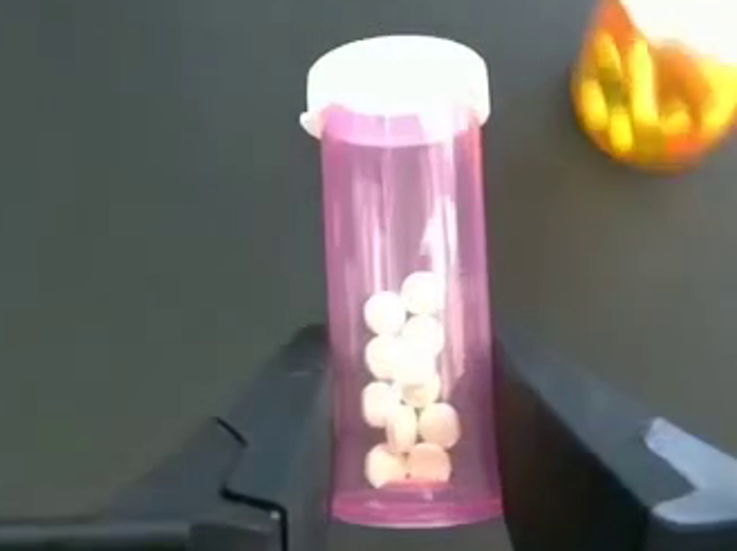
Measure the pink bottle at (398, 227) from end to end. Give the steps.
Real size: about 6.2 cm
Endpoints: (393, 36), (408, 526)
Apparent size = sqrt((408 - 393)^2 + (526 - 36)^2) = 490 px
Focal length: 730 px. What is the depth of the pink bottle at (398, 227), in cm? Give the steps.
Distance = focal length * real size / apparent size = 730 * 6.2 / 490 = 9.2 cm
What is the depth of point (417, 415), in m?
0.091
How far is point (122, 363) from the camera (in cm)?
18.1
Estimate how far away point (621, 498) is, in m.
0.062
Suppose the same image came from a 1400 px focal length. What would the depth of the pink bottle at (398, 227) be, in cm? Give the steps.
Distance = focal length * real size / apparent size = 1400 * 6.2 / 490 = 17.7 cm
